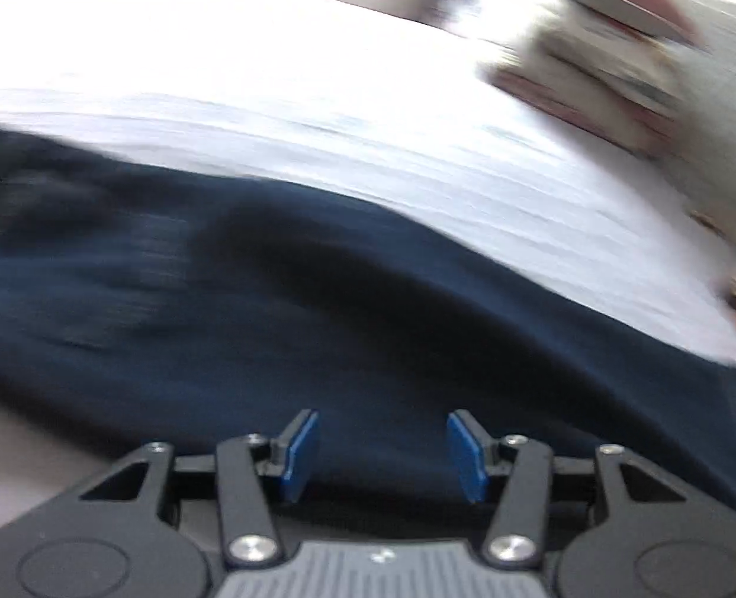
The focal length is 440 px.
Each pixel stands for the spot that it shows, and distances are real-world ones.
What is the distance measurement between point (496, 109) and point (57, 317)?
77.5 cm

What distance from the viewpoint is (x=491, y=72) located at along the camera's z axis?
2.966 feet

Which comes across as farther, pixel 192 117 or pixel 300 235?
pixel 192 117

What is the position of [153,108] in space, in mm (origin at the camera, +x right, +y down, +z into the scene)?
(-215, -192, 377)

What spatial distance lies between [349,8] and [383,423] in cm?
139.9

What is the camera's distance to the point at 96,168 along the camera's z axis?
244 mm

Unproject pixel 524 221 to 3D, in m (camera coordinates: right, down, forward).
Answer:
(0.162, -0.082, 0.436)

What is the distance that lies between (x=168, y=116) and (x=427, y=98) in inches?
16.46

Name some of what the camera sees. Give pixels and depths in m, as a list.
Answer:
- dark navy garment [280, 312]: 0.234 m
- pale bed sheet [327, 93]: 0.527 m

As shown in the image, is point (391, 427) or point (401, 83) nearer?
point (391, 427)

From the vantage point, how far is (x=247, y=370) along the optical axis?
20.7cm

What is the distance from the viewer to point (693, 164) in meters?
0.87

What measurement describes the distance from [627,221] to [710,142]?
2.057 feet

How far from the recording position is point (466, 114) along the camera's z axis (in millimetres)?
652

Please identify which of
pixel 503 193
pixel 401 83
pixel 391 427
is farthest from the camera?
pixel 401 83

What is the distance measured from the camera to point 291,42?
2.238 ft

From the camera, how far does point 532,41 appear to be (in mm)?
802

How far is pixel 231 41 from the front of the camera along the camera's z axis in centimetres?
60.6
